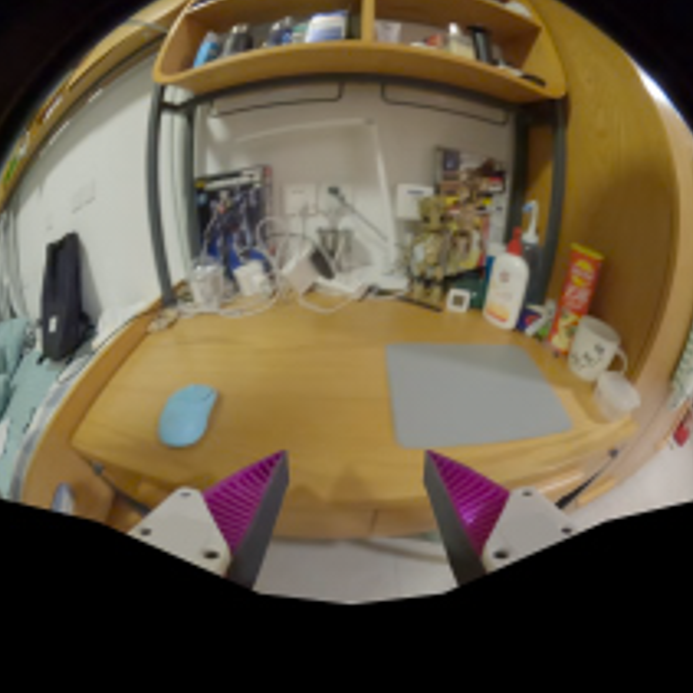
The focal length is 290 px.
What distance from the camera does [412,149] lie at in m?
0.584

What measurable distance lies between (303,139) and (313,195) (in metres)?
0.158

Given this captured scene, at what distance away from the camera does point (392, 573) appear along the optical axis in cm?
72.9

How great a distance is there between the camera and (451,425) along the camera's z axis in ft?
1.051

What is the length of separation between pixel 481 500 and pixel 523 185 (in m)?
0.803

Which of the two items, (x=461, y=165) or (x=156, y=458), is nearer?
(x=156, y=458)

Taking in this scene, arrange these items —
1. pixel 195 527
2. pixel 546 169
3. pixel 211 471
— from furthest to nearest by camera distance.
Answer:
1. pixel 546 169
2. pixel 211 471
3. pixel 195 527

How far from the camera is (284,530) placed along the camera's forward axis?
265 mm

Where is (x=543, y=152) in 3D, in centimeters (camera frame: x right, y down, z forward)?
(48.6, -48.1, 44.7)

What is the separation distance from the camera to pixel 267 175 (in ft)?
1.930

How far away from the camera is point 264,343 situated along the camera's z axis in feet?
1.564

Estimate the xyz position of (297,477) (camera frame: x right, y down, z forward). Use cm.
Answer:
(-5.0, 13.3, 26.7)

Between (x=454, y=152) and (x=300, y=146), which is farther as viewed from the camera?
(x=300, y=146)

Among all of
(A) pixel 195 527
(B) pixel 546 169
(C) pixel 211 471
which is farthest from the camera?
(B) pixel 546 169

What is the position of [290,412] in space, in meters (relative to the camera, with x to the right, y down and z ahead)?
(-0.069, 0.081, 0.346)

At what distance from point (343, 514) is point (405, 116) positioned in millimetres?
805

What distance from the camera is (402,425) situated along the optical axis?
326 mm

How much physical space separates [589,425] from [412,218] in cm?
58.8

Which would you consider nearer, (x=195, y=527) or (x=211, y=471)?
(x=195, y=527)

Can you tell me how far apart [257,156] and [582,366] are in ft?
2.802

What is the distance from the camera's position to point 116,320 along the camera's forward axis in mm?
626

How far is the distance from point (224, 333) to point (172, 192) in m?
0.485

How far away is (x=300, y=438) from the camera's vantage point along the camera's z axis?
311mm
